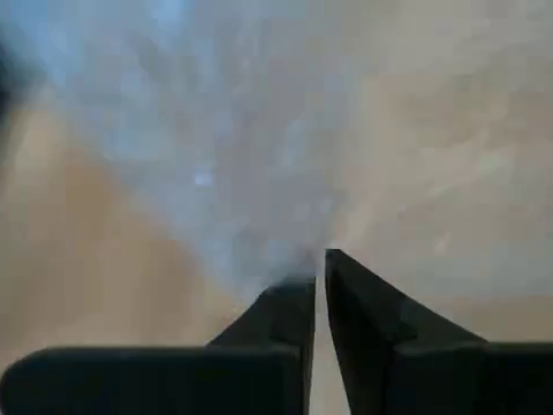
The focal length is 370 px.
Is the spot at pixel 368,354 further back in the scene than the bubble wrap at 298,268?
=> no
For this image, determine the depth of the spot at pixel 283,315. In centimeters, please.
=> 6.8
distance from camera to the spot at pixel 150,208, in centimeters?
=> 14.2
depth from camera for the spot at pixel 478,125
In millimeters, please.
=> 159
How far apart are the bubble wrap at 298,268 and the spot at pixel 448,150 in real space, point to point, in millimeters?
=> 100
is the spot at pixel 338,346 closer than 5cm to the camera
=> no
